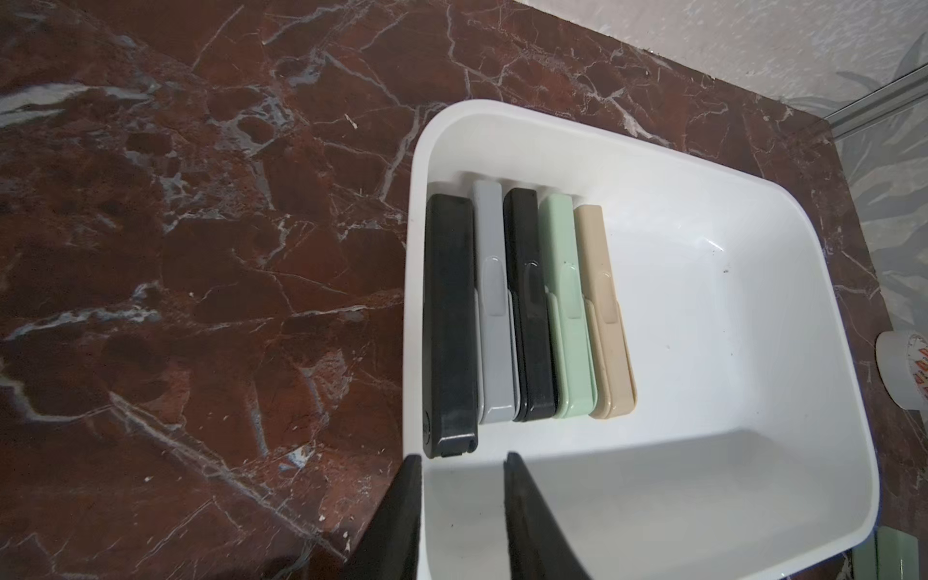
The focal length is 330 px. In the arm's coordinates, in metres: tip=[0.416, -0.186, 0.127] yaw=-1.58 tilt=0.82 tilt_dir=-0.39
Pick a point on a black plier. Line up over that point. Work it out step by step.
Black plier: pixel (449, 321)
Spot straight below the gripper: (393, 429)
Error right in the picture ≈ 0.021 m
Error up in the picture ≈ 0.055 m
Picture right, in the arm's axes = (cos(yaw), sin(yaw)) = (cos(-1.58), sin(-1.58)) = (-0.009, -1.000)
Picture up, in the arm's axes = (-sin(yaw), cos(yaw)) = (1.000, -0.009)
Move = error right * picture right + error up * picture up = 0.021 * (-0.009, -1.000) + 0.055 * (1.000, -0.009) = (0.055, -0.021) m
New position = tip + move = (0.416, -0.186) + (0.055, -0.021) = (0.471, -0.207) m
Length of the move = sqrt(0.055^2 + (-0.021)^2) = 0.059 m
Lined up before the move (within 0.02 m)? 0.059 >= 0.02, so no
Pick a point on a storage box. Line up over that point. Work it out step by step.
Storage box: pixel (703, 166)
Spot straight below the gripper: (393, 429)
Error right in the picture ≈ 0.200 m
Error up in the picture ≈ 0.166 m
Picture right, in the arm's axes = (cos(yaw), sin(yaw)) = (cos(-1.58), sin(-1.58)) = (-0.009, -1.000)
Picture up, in the arm's axes = (-sin(yaw), cos(yaw)) = (1.000, -0.009)
Move = error right * picture right + error up * picture up = 0.200 * (-0.009, -1.000) + 0.166 * (1.000, -0.009) = (0.164, -0.201) m
New position = tip + move = (0.416, -0.186) + (0.164, -0.201) = (0.580, -0.387) m
Length of the move = sqrt(0.164^2 + (-0.201)^2) = 0.259 m
Lined up before the move (within 0.02 m)? 0.259 >= 0.02, so no
